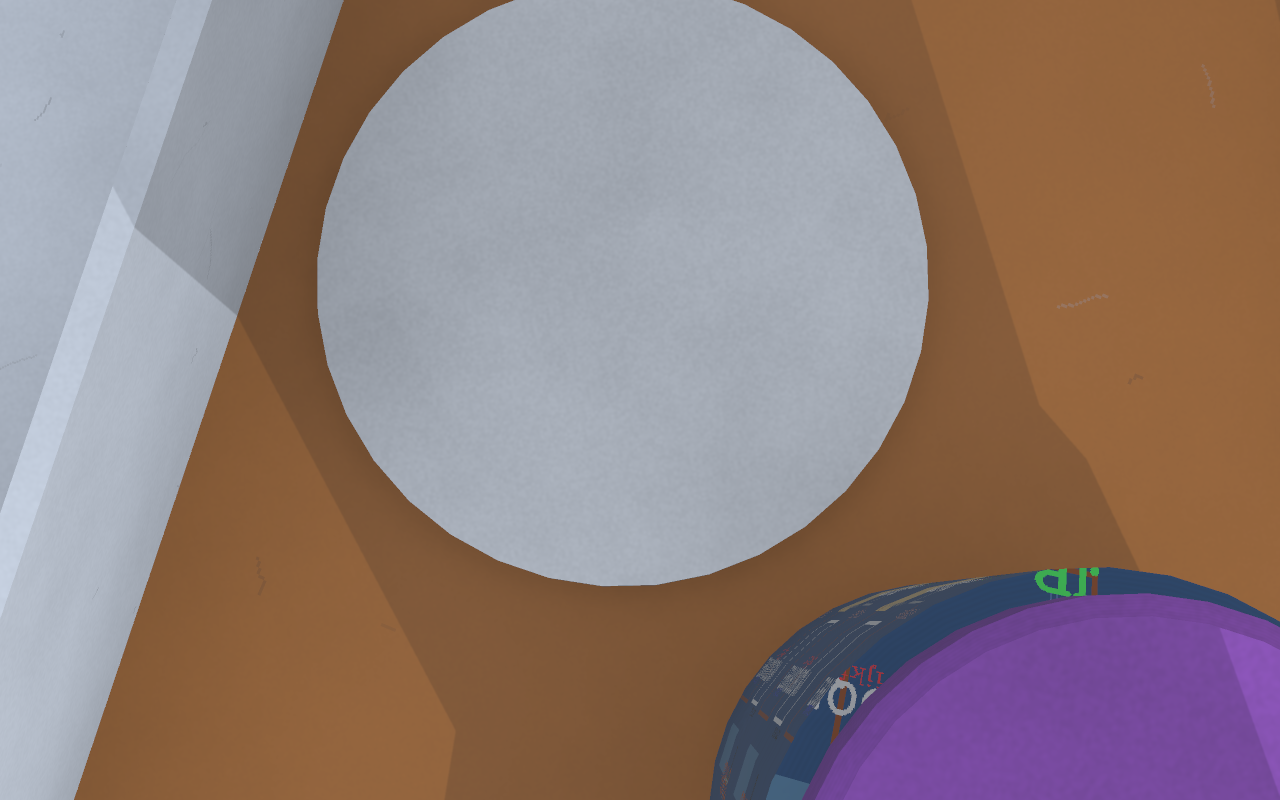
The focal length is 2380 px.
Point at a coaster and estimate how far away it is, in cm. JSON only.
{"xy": [622, 286], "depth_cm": 35.8}
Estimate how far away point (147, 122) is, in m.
0.288
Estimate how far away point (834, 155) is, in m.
0.359
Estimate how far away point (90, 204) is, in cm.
36.0
